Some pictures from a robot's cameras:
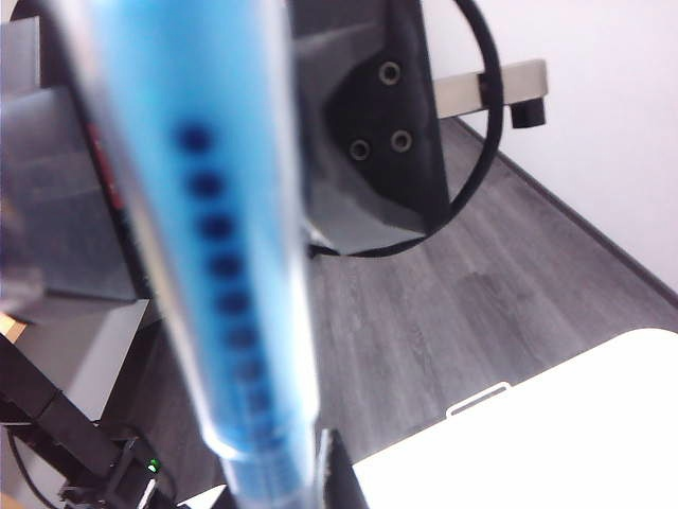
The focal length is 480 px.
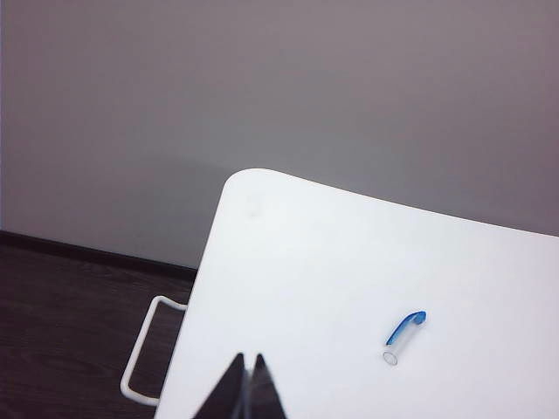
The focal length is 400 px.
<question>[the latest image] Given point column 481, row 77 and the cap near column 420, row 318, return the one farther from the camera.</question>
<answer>Point column 481, row 77</answer>
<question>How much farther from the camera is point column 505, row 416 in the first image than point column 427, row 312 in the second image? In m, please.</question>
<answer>0.21 m</answer>
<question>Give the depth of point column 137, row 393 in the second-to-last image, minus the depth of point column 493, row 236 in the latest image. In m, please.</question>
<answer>2.07 m</answer>
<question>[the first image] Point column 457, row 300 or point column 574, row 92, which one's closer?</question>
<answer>Point column 574, row 92</answer>
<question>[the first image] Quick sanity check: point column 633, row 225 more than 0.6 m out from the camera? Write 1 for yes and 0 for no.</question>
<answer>1</answer>
